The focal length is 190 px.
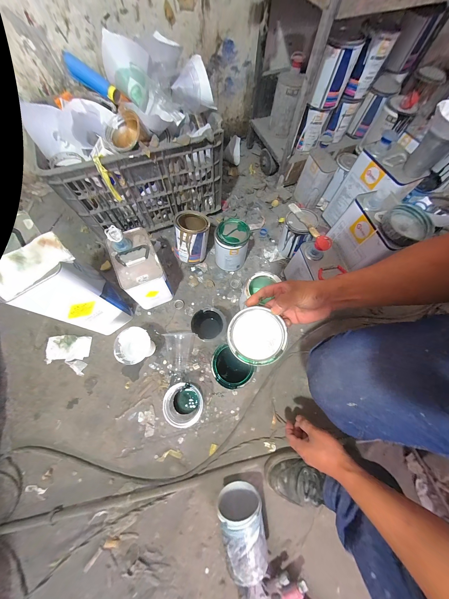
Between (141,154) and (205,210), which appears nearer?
(141,154)

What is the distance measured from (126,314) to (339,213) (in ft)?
2.673

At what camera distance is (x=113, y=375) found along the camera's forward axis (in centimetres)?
56.0

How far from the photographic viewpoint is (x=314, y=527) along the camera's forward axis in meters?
0.453

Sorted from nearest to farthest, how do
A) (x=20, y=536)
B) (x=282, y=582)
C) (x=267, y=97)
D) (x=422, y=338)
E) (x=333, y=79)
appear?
(x=422, y=338), (x=282, y=582), (x=20, y=536), (x=333, y=79), (x=267, y=97)

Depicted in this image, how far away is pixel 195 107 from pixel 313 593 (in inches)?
46.80

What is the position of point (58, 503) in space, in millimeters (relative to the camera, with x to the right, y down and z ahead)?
(-400, 490, 464)

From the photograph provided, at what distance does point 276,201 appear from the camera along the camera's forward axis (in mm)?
816

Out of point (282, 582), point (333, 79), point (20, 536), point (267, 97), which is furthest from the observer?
point (267, 97)

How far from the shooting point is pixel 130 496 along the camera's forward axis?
0.466 m

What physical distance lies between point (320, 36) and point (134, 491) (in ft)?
3.820

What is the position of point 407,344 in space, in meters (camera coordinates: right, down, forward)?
(0.271, 0.067, 0.286)

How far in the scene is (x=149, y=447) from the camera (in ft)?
1.661

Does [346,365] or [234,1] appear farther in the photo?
[234,1]

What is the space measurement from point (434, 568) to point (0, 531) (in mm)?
819

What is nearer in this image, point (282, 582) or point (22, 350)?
point (282, 582)

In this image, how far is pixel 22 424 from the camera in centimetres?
52.2

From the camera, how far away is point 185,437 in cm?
51.3

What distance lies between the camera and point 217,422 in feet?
1.723

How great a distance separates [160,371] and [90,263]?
47.0 centimetres

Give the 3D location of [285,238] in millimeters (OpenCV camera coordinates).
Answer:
(205, -206, 646)

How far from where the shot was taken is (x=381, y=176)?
53.7cm

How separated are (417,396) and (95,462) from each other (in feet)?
2.292
